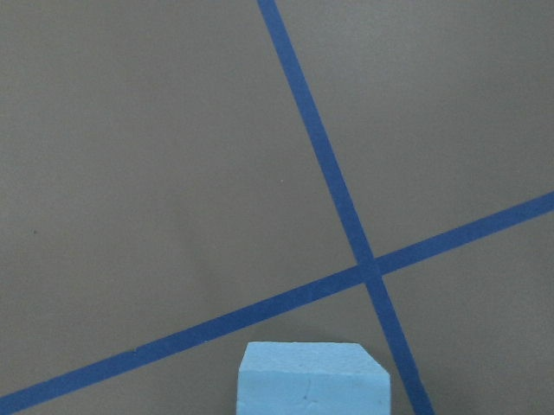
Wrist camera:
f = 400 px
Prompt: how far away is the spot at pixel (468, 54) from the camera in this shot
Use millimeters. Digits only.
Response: 236

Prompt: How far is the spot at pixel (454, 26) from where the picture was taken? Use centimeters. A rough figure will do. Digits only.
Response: 24

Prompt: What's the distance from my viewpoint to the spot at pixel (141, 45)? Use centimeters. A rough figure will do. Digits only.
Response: 23

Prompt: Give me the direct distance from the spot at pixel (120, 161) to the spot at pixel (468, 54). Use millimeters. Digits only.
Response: 210

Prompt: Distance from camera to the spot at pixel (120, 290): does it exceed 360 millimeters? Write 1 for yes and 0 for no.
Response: 0

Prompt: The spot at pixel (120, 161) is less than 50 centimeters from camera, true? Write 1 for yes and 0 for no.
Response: 1

